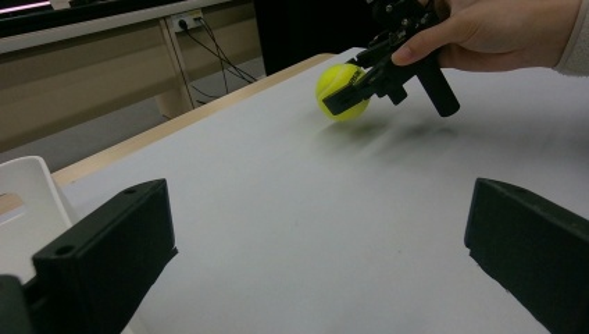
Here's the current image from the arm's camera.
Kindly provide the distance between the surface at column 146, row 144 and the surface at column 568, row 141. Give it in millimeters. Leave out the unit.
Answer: 560
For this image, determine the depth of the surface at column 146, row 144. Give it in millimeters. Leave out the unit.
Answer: 477
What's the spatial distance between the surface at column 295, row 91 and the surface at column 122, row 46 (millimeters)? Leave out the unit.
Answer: 1335
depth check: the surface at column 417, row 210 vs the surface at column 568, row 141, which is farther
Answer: surface at column 568, row 141
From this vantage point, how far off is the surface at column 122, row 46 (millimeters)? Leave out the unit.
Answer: 1464
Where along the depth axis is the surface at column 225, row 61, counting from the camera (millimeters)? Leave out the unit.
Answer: 1772
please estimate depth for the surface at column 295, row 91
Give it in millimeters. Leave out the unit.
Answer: 532
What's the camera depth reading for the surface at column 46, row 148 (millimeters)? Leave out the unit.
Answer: 2058
